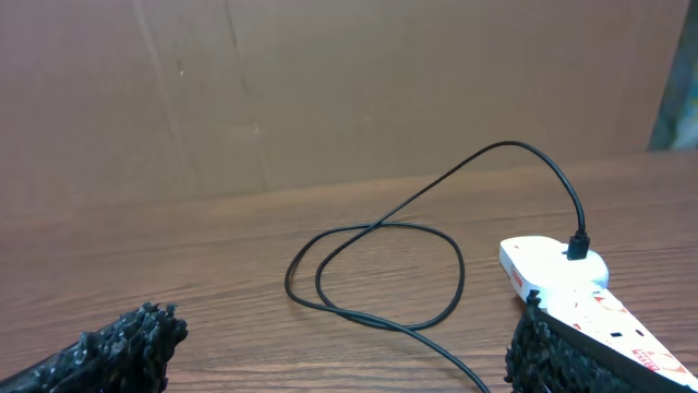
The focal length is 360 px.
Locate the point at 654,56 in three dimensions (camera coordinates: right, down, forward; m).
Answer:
(0.473, -0.212, 0.537)

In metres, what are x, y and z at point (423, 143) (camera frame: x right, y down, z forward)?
(0.133, -0.088, 0.605)

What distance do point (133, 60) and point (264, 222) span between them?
33.9cm

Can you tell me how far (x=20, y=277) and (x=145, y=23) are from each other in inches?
16.17

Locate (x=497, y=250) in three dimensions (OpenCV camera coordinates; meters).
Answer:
(0.176, 0.064, 0.409)

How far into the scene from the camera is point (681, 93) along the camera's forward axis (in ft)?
1.835

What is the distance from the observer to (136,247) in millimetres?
522

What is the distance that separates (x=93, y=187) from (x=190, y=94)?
0.277 metres

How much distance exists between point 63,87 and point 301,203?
1.461ft

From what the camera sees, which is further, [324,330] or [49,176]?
[49,176]

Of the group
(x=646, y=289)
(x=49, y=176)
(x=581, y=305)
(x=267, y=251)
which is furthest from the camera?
(x=49, y=176)

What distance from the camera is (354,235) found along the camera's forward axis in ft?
1.562

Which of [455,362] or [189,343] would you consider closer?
[455,362]

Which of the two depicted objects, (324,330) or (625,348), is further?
(324,330)

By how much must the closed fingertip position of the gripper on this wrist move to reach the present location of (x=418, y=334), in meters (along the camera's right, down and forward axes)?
(0.061, 0.082, 0.202)

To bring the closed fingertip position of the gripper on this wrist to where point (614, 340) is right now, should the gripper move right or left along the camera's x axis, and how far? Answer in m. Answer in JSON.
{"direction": "right", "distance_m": 0.195}

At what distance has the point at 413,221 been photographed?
1.607ft

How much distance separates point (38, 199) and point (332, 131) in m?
0.587

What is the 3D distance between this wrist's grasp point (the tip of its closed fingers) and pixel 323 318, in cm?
26.8

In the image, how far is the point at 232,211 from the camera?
591mm

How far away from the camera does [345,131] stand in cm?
60.1

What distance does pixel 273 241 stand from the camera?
19.23 inches

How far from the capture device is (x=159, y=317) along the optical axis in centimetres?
8.7

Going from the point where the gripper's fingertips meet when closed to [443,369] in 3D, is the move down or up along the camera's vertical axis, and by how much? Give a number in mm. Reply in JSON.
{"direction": "down", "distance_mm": 105}

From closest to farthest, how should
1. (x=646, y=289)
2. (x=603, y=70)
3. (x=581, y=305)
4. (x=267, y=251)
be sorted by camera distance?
(x=581, y=305) → (x=646, y=289) → (x=267, y=251) → (x=603, y=70)

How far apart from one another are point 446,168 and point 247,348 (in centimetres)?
44.2

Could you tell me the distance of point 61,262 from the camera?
1.676 ft
